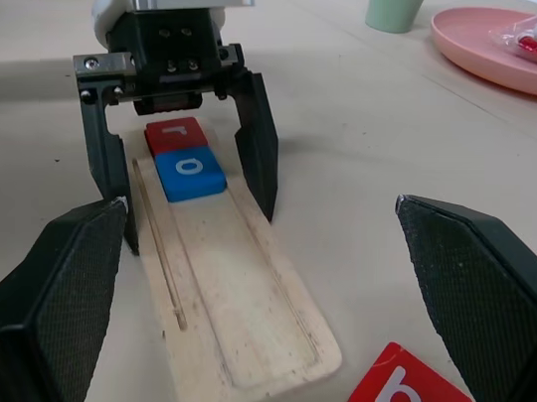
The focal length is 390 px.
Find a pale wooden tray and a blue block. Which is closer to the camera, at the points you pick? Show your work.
Pale wooden tray: at (251, 337), depth ≈ 14.6 cm
Blue block: at (191, 174), depth ≈ 20.4 cm
Depths: 14.6 < 20.4
Closer: pale wooden tray
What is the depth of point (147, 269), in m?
0.17
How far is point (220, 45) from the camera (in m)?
0.18
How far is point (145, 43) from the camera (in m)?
0.16
